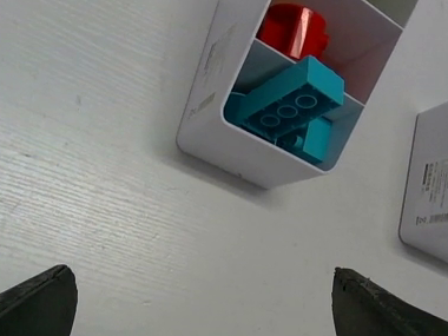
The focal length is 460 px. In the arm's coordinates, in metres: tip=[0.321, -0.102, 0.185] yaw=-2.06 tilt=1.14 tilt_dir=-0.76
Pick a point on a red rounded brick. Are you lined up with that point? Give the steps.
Red rounded brick: pixel (295, 27)
Spot straight below the gripper: (75, 292)
Error right in the picture ≈ 0.100 m
Error up in the picture ≈ 0.162 m
Picture right, in the arm's axes = (cos(yaw), sin(yaw)) = (cos(-2.06), sin(-2.06)) = (-0.470, -0.883)
Picture up, in the arm's axes = (-sin(yaw), cos(yaw)) = (0.883, -0.470)
Move = error right · picture right + error up · picture up = 0.100 · (-0.470, -0.883) + 0.162 · (0.883, -0.470) = (0.096, -0.164) m
New position = tip + move = (0.321, -0.102) + (0.096, -0.164) = (0.417, -0.266) m
Length of the move = √(0.096² + (-0.164)²) = 0.190 m
Lined up (within 0.02 m)? 0.190 ≥ 0.02, so no
